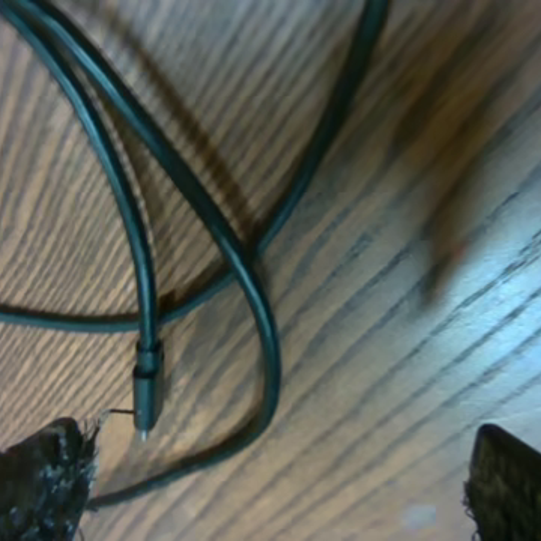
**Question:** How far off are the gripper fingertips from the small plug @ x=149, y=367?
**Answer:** The small plug @ x=149, y=367 is 0.050 metres away.

